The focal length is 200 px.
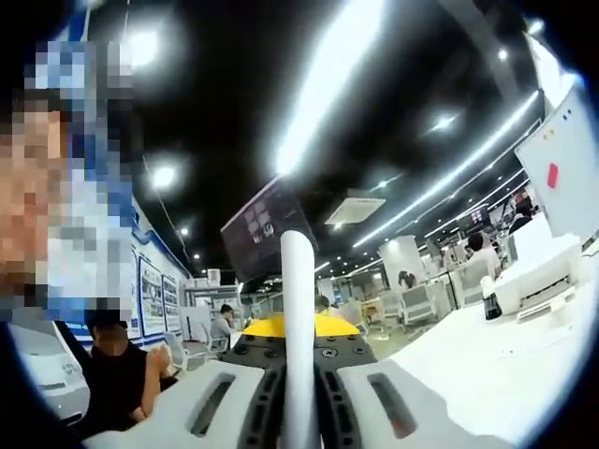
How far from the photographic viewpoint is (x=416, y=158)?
265.6cm

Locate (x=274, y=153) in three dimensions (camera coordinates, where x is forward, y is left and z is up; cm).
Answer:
(230.1, 31.9, 90.8)

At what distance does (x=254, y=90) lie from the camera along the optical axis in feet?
4.989

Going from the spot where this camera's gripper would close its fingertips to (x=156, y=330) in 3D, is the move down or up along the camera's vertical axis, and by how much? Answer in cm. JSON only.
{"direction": "down", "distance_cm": 144.7}

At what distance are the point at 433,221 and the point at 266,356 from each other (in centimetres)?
618.0

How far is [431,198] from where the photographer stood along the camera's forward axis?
13.075 ft

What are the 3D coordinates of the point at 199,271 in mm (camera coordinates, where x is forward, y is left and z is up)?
(4918, 2818, -1240)

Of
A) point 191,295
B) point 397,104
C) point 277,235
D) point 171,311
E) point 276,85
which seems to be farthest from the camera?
point 191,295

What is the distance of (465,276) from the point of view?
156.8 cm

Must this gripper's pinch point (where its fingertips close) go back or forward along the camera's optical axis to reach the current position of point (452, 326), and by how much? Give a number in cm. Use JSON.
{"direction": "forward", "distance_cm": 47.0}

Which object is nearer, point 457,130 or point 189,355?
point 189,355

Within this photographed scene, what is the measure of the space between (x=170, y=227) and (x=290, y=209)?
11.025ft

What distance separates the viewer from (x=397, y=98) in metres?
1.727

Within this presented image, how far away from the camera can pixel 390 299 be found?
3.214 meters

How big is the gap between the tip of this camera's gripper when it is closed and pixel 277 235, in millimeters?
718

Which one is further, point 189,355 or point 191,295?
point 191,295

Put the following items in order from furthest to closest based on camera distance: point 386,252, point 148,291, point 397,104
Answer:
point 386,252
point 148,291
point 397,104

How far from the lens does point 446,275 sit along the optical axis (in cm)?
266.8

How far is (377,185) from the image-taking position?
309.4 centimetres

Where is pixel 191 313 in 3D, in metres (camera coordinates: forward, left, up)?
(3.573, 2.410, -1.909)

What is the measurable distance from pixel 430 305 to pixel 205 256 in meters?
4.733

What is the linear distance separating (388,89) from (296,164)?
1.531 metres

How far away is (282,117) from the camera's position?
1.861m

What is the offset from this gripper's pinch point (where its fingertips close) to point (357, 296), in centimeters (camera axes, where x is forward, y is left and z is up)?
(436.1, -139.4, -162.6)

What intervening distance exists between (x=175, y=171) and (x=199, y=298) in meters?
3.393

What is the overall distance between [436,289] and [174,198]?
4474 mm

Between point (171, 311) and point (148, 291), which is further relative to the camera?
point (171, 311)
